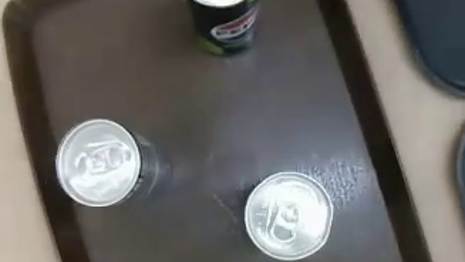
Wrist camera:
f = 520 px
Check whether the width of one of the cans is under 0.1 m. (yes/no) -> Yes
